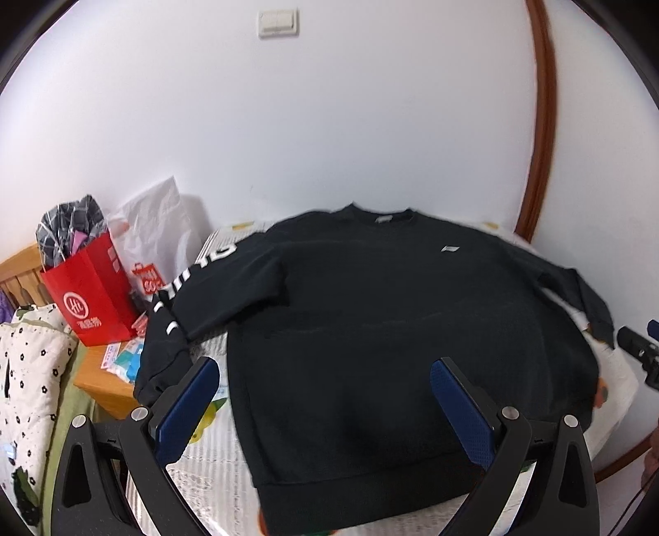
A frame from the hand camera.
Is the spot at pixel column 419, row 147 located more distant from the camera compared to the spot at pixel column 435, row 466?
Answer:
Yes.
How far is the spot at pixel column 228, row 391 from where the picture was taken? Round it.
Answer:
About 25cm.
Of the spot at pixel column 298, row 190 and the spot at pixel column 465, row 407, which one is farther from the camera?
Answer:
The spot at pixel column 298, row 190.
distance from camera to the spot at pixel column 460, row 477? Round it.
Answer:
About 17cm.
